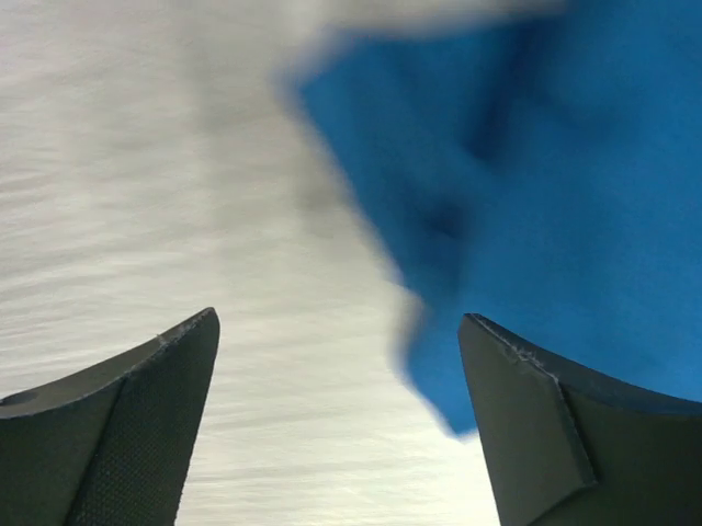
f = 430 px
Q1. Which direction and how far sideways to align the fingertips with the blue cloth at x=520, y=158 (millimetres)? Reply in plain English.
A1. About 67 millimetres to the right.

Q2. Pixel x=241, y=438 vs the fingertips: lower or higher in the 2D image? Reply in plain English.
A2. Pixel x=241, y=438 is lower in the 2D image.

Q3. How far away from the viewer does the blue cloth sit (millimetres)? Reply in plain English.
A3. It's roughly 160 millimetres from the lens.

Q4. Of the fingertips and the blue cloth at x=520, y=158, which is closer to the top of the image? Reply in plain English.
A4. The blue cloth at x=520, y=158 is nearer the top of the image than the fingertips.

